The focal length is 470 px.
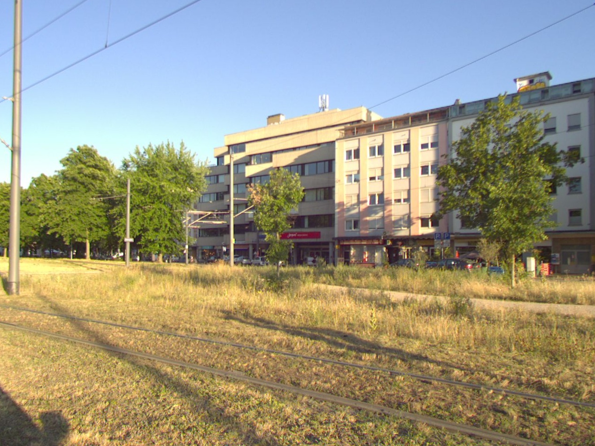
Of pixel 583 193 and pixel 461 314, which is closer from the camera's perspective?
pixel 461 314

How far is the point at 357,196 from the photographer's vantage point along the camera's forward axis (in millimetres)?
60724

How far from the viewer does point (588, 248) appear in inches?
1850

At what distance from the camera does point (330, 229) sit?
6911 centimetres

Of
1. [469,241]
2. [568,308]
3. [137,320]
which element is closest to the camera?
[137,320]

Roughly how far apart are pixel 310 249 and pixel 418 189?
25.8 m

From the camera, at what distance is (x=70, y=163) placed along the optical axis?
6291 centimetres

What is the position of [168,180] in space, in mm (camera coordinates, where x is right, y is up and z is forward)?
(-16623, 5372, 58969)

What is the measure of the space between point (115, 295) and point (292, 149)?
211ft

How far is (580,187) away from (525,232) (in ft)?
134

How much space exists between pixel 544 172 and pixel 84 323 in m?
15.6

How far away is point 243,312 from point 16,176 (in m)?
10.7

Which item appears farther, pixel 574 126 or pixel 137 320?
pixel 574 126

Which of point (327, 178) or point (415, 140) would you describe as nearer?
point (415, 140)

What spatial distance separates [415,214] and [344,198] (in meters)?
9.72

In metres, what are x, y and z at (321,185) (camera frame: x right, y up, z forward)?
(3.45, 5.35, 70.28)

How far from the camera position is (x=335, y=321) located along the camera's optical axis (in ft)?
34.4

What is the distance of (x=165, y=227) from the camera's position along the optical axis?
198 ft

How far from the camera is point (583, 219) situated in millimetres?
47092

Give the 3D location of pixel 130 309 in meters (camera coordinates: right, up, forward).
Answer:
(-4.58, -2.31, 12.37)

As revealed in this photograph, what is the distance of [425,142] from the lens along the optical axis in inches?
2212

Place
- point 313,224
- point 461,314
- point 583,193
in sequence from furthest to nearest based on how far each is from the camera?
point 313,224, point 583,193, point 461,314

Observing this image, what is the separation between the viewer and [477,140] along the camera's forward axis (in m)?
40.5
